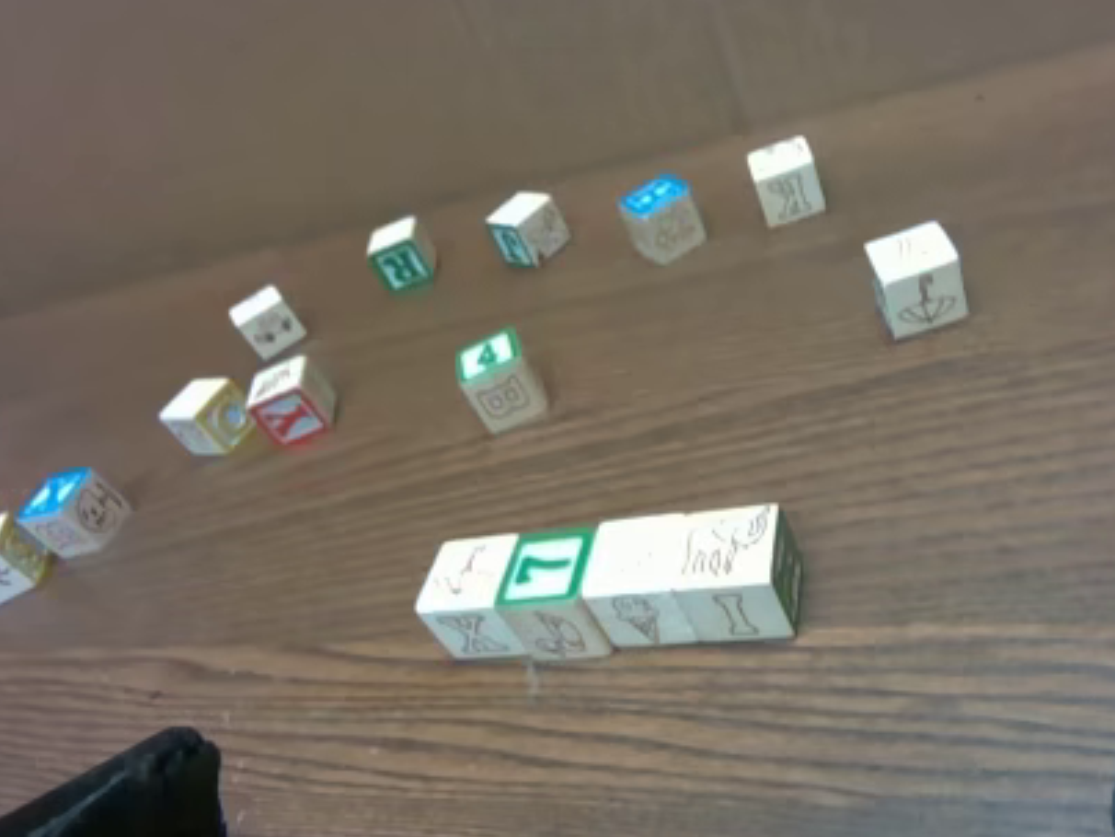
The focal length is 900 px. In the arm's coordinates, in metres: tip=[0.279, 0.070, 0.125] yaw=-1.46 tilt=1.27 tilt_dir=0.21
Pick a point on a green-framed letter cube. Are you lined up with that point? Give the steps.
Green-framed letter cube: at (542, 606)
Where the gripper would land if lowered vertically: below the picture
Error right in the picture ≈ -0.085 m
Error up in the picture ≈ 0.122 m
Picture right, in the arm's axes = (cos(yaw), sin(yaw)) = (cos(-1.46), sin(-1.46)) = (0.111, -0.994)
Picture up, in the arm's axes = (-sin(yaw), cos(yaw)) = (0.994, 0.111)
Move = error right × picture right + error up × picture up = -0.085 × (0.111, -0.994) + 0.122 × (0.994, 0.111) = (0.112, 0.098) m
New position = tip + move = (0.279, 0.070) + (0.112, 0.098) = (0.391, 0.168) m
Length of the move = √(0.112² + 0.098²) = 0.149 m
Lined up (within 0.02 m)? 0.149 ≥ 0.02, so no
